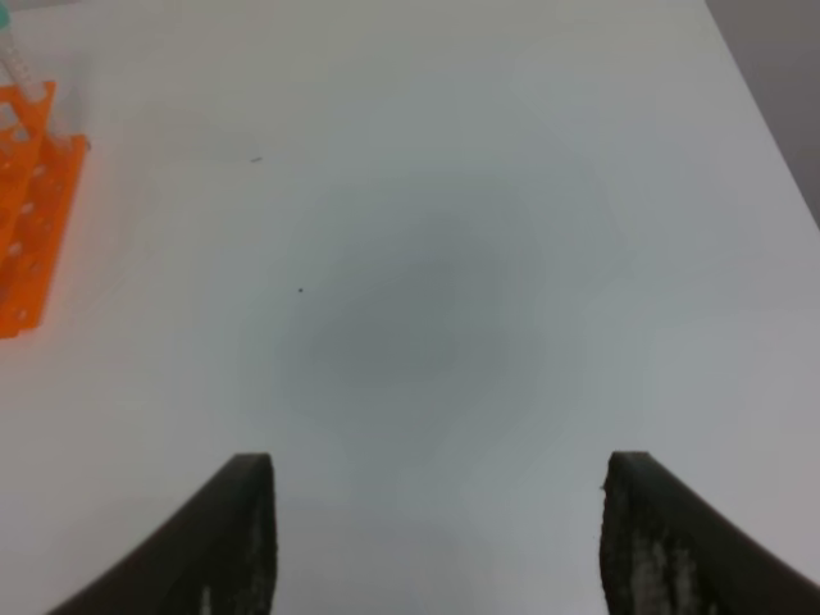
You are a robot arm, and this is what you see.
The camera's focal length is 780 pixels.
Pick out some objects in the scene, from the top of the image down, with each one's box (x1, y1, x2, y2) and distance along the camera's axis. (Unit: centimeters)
1. clear plastic tube: [0, 0, 70, 149], 49.7 cm
2. orange plastic rack: [0, 82, 86, 338], 51.3 cm

